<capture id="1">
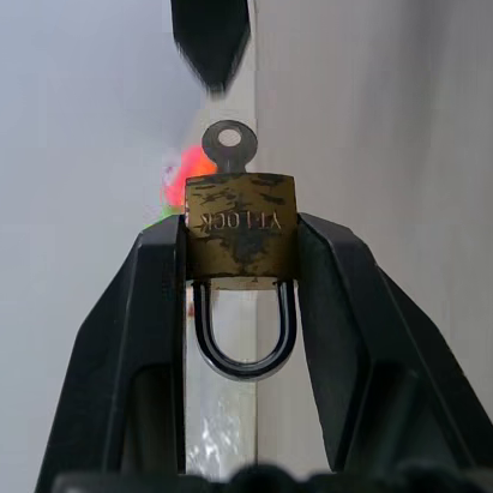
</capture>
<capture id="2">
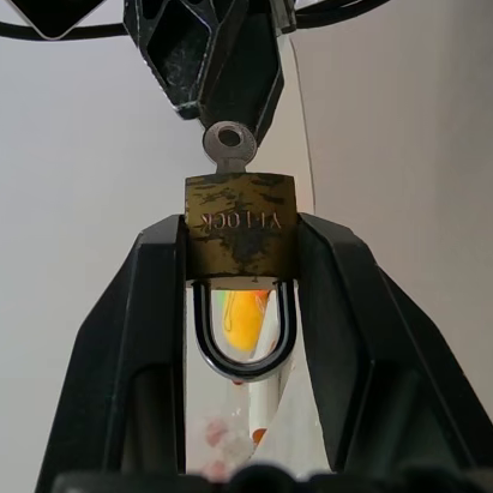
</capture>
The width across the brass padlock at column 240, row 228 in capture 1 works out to 2.2cm.
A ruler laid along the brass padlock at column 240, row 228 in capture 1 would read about 5.7cm.
